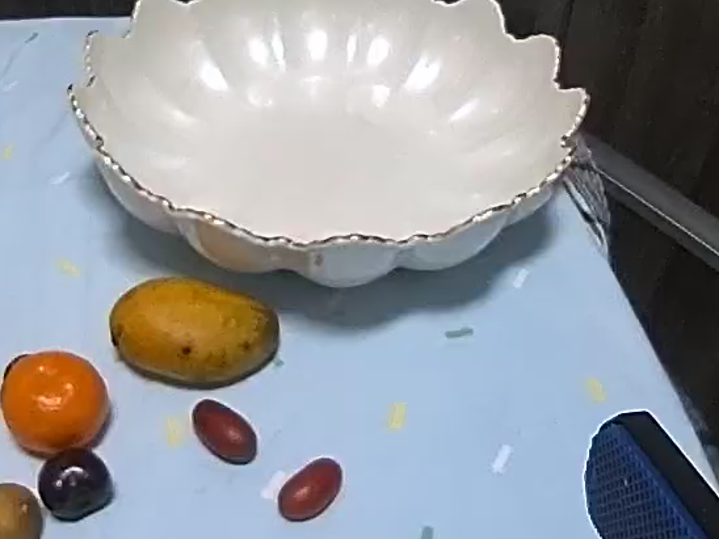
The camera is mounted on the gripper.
- How much is the width of the mango near (185, 331)? Report lengths in centimeters. Leave out the unit.
= 4.6
- Can you estimate how long the mango near (185, 331) is? Report lengths in centimeters. Leave out the unit.
= 7.6
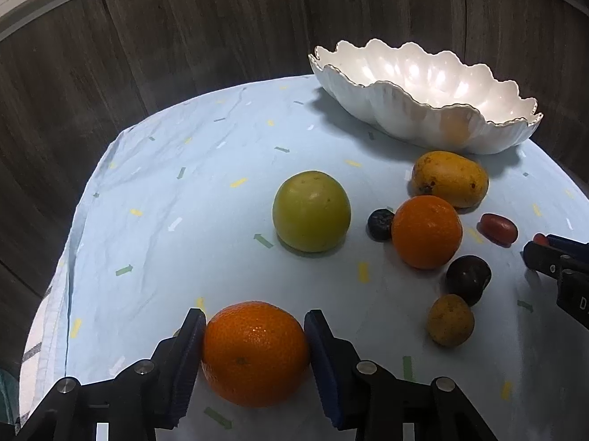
- How much is the width of the green apple? Report lengths in centimeters. Leave out the unit.
= 4.5
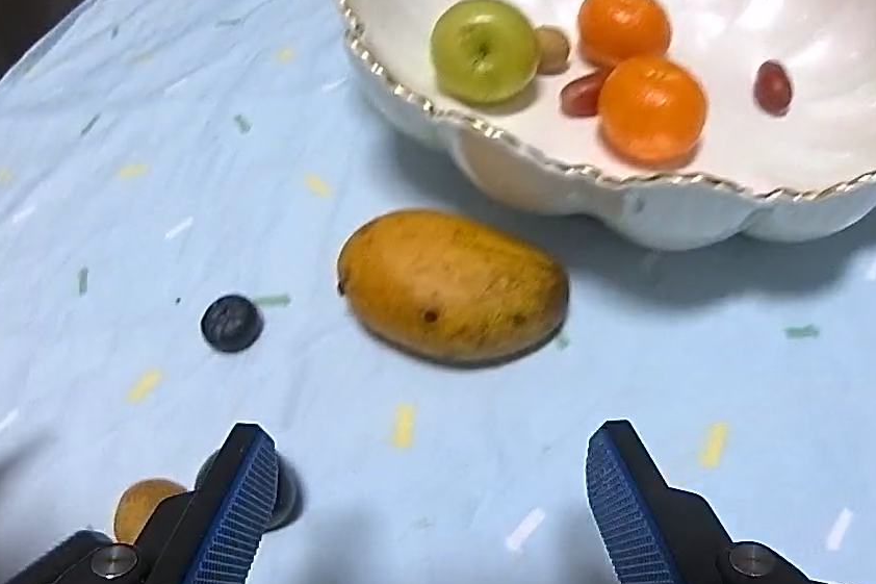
- How much is the width of the big yellow mango near (458, 293)? Report lengths in centimeters. Leave out the unit.
= 4.6
